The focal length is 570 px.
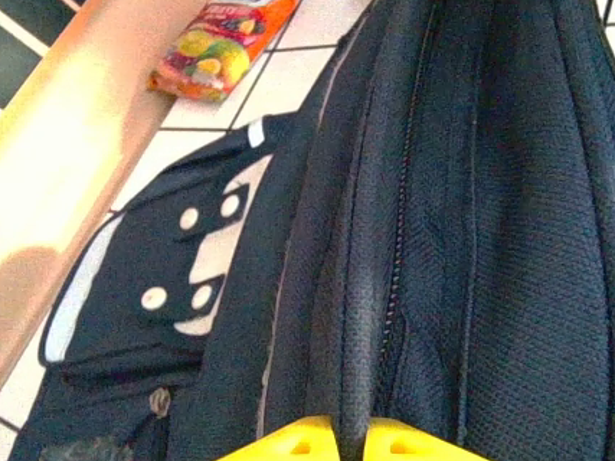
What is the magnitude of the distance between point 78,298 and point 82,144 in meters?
0.249

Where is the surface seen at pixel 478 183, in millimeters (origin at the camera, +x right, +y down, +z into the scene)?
(34, -9, 113)

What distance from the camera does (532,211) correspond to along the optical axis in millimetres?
99

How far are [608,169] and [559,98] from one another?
19mm

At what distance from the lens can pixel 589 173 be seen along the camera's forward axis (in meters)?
0.095

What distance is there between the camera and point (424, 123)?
0.394 feet

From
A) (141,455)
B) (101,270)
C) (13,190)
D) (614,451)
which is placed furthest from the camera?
(13,190)

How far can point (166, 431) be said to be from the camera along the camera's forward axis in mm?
283

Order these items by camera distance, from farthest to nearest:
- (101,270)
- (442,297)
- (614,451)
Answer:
(101,270) > (442,297) > (614,451)

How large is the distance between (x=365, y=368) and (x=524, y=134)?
0.182ft

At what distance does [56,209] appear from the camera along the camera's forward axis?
54.6 centimetres

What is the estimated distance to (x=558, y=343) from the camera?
0.086 metres

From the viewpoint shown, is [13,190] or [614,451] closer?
[614,451]

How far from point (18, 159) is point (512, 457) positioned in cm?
52.9

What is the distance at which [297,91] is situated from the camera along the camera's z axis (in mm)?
513

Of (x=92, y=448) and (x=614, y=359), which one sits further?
(x=92, y=448)

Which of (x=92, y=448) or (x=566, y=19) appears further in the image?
(x=92, y=448)

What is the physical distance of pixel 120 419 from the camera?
0.975 feet

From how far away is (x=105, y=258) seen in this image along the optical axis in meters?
0.373

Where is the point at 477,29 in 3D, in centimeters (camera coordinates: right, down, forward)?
(4.0, -4.8, 13.4)

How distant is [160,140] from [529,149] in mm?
510

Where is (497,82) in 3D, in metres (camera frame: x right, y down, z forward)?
(0.041, -0.032, 0.122)

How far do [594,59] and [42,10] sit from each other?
1.757ft
